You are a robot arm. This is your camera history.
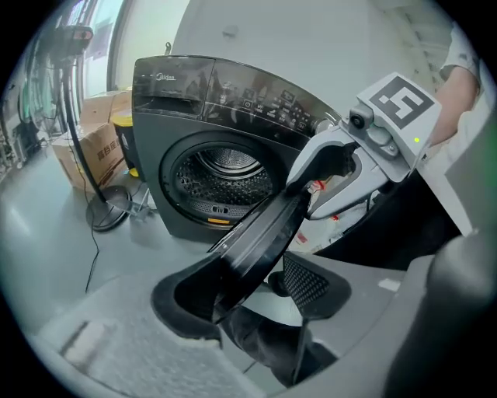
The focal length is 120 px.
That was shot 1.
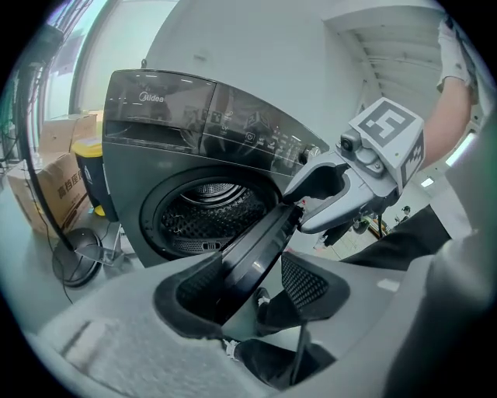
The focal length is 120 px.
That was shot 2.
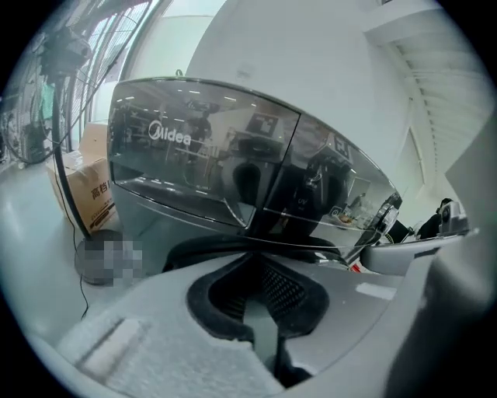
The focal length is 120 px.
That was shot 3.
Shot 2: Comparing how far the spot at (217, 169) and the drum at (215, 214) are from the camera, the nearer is the spot at (217, 169).
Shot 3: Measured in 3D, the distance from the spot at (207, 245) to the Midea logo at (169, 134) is 12.8 cm.
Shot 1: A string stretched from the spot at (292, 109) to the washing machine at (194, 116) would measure 21.0 cm.
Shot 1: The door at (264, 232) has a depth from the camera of 10.5 cm.
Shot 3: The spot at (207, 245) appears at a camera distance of 13.7 cm.
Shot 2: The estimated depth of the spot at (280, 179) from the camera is 30.7 cm.
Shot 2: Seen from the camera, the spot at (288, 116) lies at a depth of 21.6 cm.
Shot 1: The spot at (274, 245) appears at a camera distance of 9.8 cm.
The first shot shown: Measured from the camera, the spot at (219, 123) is 22.6 cm away.
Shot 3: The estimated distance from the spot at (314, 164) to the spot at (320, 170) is 0.9 cm.
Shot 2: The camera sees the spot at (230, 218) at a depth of 48.3 cm.
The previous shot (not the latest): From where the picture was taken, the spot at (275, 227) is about 11.7 cm away.
